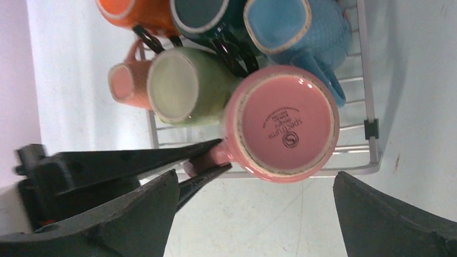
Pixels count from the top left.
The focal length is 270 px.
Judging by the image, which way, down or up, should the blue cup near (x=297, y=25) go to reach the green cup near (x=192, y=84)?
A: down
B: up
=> A
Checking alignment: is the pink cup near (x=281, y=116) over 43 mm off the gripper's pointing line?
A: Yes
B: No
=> B
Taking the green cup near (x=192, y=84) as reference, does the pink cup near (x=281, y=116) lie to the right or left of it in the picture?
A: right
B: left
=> A
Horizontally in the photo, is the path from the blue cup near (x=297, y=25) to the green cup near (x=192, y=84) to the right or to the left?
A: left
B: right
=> A
